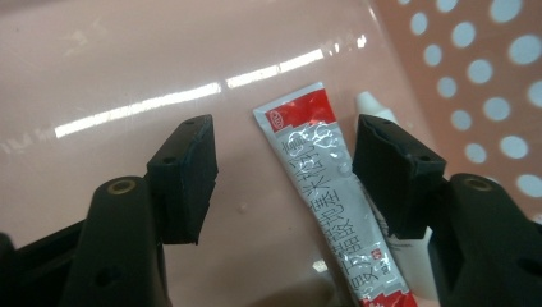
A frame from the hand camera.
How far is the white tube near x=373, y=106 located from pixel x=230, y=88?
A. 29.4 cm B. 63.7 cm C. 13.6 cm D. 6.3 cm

D. 6.3 cm

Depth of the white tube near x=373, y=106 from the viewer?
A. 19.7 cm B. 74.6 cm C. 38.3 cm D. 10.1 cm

D. 10.1 cm

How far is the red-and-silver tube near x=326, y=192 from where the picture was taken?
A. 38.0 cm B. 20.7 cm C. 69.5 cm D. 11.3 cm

D. 11.3 cm

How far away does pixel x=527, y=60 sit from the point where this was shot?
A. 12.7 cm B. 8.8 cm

B. 8.8 cm

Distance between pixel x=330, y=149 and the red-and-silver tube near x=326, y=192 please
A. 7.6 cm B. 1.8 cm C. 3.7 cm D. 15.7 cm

B. 1.8 cm

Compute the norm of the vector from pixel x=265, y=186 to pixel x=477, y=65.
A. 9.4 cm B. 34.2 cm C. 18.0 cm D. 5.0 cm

A. 9.4 cm

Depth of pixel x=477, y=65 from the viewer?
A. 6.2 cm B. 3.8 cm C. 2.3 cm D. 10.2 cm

D. 10.2 cm

